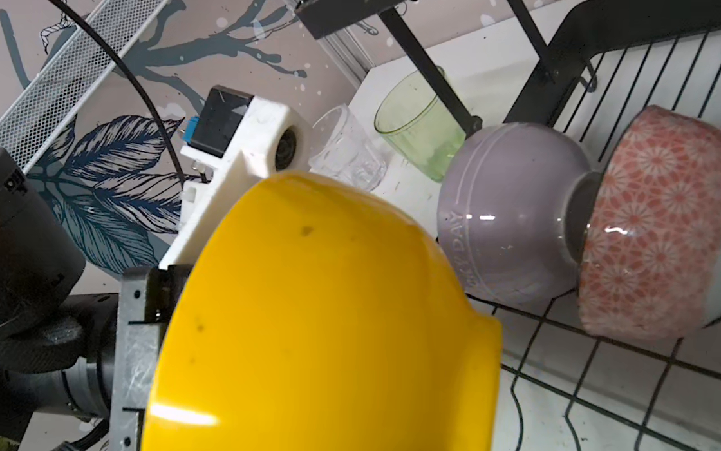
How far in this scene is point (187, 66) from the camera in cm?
66.5

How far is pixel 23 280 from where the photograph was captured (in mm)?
162

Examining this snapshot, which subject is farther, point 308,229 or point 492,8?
point 492,8

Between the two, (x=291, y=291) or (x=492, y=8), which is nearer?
(x=291, y=291)

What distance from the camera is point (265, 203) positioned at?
0.086m

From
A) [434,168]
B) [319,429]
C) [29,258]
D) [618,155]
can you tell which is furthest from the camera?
[434,168]

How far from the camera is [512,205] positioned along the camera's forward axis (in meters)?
0.251

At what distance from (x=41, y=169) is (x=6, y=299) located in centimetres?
50.4

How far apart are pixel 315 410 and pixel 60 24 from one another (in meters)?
0.692

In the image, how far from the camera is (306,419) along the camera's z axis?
0.070 metres

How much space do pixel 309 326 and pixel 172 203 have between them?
660mm

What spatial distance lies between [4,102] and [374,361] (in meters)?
0.671

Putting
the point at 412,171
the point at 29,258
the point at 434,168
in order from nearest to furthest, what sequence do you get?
the point at 29,258
the point at 434,168
the point at 412,171

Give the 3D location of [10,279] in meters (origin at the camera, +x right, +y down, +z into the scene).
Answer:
(-0.139, 0.020, 0.158)

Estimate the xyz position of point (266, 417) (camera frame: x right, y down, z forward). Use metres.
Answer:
(-0.016, 0.029, 0.069)

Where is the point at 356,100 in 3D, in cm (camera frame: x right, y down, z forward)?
(-1.2, -20.3, 76.4)

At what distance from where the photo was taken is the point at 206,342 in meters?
0.071

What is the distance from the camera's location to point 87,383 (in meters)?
0.169

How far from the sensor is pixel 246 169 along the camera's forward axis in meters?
0.174

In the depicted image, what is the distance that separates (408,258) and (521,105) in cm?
31.7

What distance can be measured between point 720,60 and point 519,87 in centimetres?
17.9

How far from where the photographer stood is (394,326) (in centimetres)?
7.8
